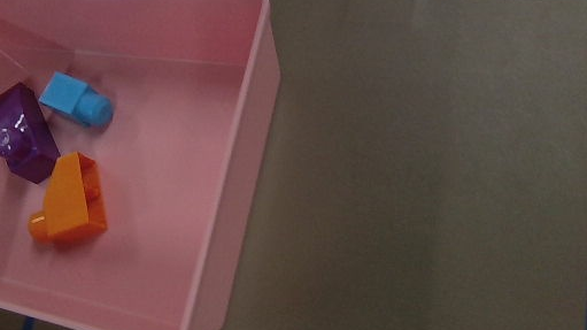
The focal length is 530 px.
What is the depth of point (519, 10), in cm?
40.3
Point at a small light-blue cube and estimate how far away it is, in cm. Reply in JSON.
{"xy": [68, 96], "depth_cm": 45.5}
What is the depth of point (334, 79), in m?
0.428
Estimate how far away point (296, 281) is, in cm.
38.5
